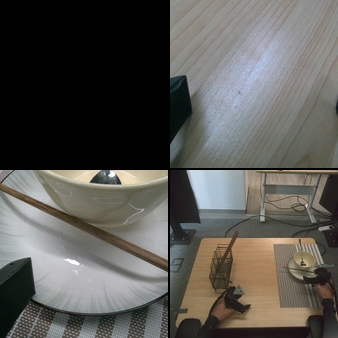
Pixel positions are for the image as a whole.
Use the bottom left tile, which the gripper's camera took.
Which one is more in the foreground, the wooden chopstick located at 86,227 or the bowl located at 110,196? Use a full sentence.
Of the wooden chopstick located at 86,227 and the bowl located at 110,196, the shallower in depth is the bowl.
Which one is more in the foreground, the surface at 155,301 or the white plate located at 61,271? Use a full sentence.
Of the surface at 155,301 and the white plate located at 61,271, the shallower in depth is the surface at 155,301.
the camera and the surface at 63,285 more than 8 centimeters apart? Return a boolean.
true
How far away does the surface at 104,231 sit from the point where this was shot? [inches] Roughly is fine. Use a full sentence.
The surface at 104,231 is at a depth of 4 inches.
